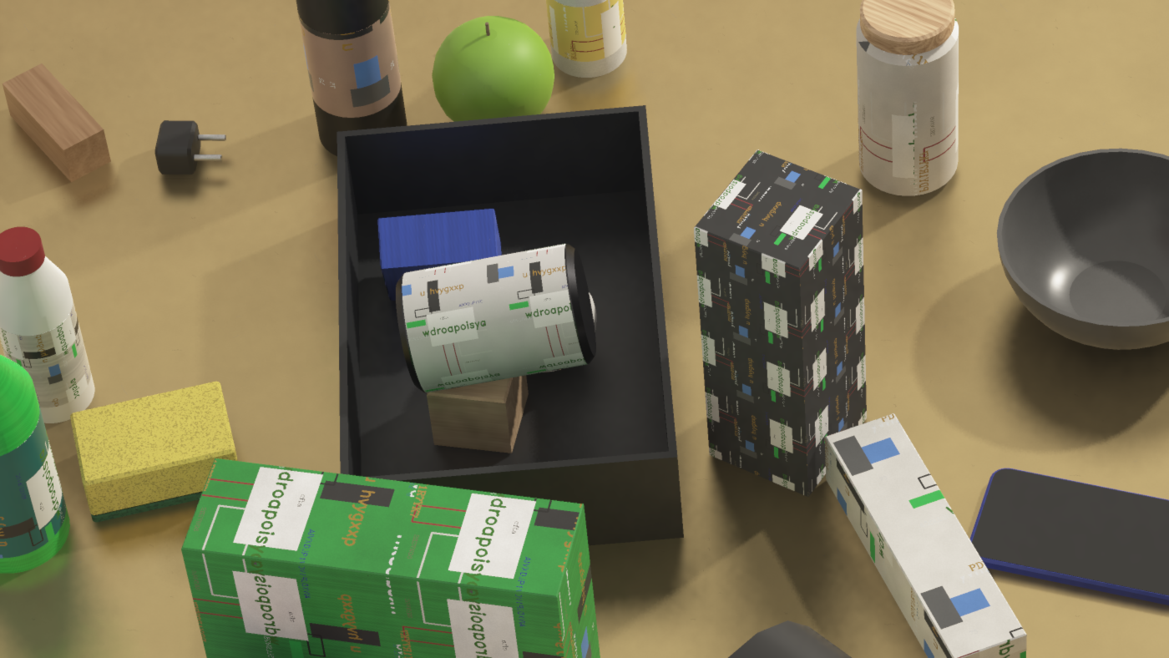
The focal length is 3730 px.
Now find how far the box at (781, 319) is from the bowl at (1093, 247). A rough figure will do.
approx 0.3 meters
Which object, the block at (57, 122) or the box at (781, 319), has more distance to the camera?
The block sits farther back.
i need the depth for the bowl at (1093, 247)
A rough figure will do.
Around 2.4 meters.
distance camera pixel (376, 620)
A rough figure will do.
I'd say 2.1 meters.
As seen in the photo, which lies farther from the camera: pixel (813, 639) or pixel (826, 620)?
Pixel (826, 620), it's more distant.
